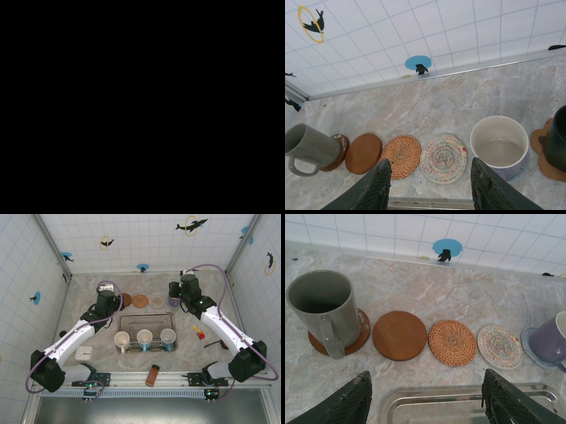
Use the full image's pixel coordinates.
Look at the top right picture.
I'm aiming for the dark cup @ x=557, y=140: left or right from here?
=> To grasp the dark cup @ x=557, y=140, the jaws have to slide right.
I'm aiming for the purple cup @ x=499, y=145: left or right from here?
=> To grasp the purple cup @ x=499, y=145, the jaws have to slide right.
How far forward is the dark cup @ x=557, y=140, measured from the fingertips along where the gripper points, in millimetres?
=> Looking down the gripper's axis, the fingertips are behind the dark cup @ x=557, y=140 by 129 millimetres.
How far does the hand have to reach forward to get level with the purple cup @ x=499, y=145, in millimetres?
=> The fingertips would draw level with the purple cup @ x=499, y=145 after a forward move of 206 millimetres.
